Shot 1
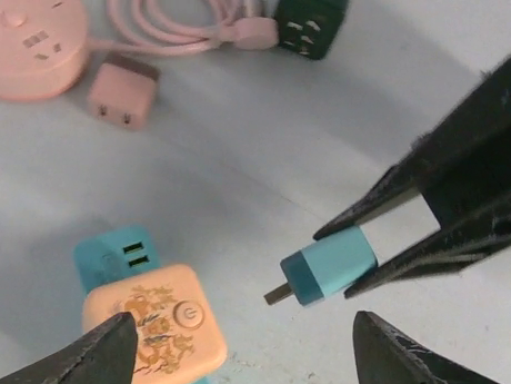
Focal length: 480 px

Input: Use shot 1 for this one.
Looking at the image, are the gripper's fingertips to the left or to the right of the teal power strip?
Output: right
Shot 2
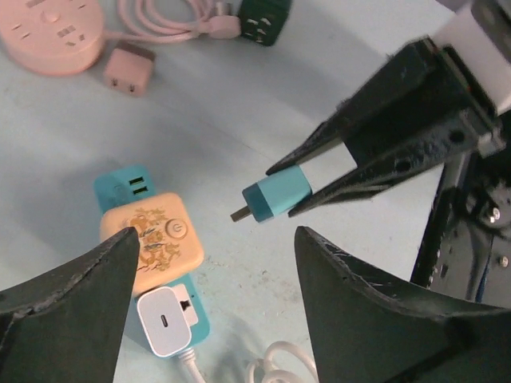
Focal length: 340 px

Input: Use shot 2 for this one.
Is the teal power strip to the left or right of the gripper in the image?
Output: left
